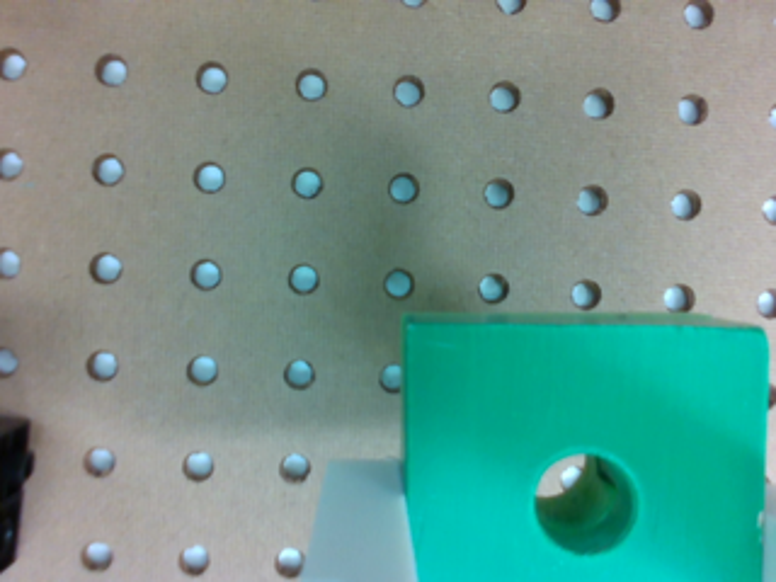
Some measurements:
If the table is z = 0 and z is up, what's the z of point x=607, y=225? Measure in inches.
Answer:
0.0 in
